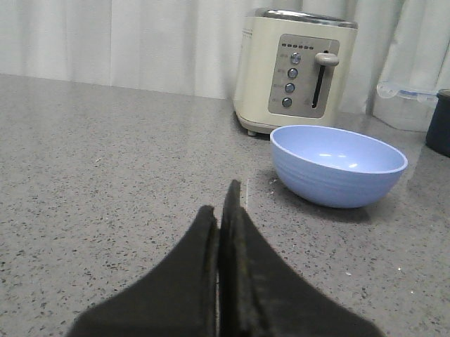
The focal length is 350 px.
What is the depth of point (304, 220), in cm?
31.9
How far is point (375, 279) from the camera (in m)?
0.254
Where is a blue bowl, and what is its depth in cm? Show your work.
Pixel: (333, 177)
Edges: (272, 155), (397, 180)
Size in the image = sqrt((397 - 272)**2 + (180 - 155)**2) = 127 px
True size ~ 11.4 cm
Distance = focal length * true size / size in the image = 350 * 11.4 / 127 = 31.4 cm
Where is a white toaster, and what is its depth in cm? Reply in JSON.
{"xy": [296, 53], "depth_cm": 46.8}
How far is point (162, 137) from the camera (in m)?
0.485
